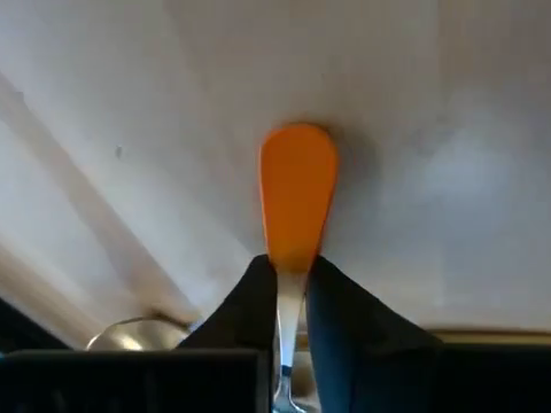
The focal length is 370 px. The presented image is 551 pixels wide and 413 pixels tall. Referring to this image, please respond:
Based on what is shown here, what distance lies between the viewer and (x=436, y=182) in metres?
0.078

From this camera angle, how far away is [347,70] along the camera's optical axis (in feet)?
0.212

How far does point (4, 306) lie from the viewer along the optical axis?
0.161 meters

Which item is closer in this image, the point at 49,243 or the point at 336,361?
the point at 336,361

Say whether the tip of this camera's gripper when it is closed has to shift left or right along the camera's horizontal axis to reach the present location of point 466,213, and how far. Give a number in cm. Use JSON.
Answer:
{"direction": "right", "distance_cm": 3.8}

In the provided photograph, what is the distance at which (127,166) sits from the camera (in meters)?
0.088

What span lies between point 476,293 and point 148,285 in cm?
10.1

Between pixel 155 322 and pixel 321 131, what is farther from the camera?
pixel 155 322

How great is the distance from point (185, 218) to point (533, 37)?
80 mm

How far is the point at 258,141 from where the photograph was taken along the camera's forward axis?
0.078 m

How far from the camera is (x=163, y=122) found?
0.078 metres

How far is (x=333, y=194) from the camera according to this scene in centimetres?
8.1

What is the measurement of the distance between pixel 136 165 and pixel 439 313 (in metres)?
0.094

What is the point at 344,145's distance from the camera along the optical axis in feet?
0.247

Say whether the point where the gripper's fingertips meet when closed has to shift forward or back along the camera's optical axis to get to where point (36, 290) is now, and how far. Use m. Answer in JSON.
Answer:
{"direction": "forward", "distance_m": 0.035}

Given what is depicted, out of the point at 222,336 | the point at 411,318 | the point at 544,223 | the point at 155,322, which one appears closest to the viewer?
the point at 222,336

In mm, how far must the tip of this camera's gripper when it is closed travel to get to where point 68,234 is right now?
70

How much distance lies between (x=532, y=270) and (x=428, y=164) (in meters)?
0.042

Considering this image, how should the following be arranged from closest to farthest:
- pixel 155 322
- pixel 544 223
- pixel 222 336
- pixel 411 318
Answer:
pixel 222 336
pixel 544 223
pixel 411 318
pixel 155 322

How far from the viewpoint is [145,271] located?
121 millimetres

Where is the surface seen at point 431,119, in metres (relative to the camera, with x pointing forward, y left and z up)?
(0.069, -0.028, 0.016)

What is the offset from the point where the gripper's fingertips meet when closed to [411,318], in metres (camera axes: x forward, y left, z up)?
(0.005, -0.037, -0.014)

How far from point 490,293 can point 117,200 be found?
0.335 ft

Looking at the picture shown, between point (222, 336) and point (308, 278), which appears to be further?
point (308, 278)

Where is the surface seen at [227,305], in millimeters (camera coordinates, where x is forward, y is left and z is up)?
(73, 9, -20)

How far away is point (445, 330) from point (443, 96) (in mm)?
80

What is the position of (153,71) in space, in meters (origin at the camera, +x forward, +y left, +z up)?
(0.070, 0.023, 0.026)
